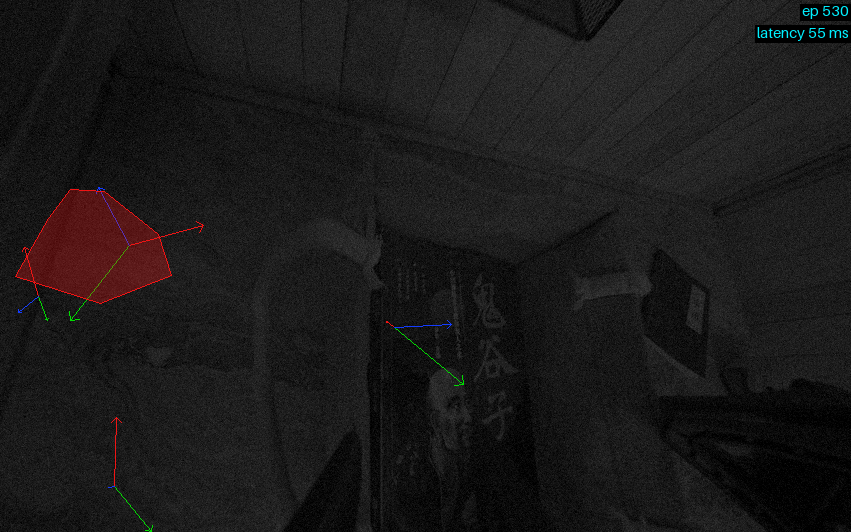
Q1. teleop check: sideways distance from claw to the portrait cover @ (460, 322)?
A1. right 3.4 cm

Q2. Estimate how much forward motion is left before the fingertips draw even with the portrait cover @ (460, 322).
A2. 13.7 cm

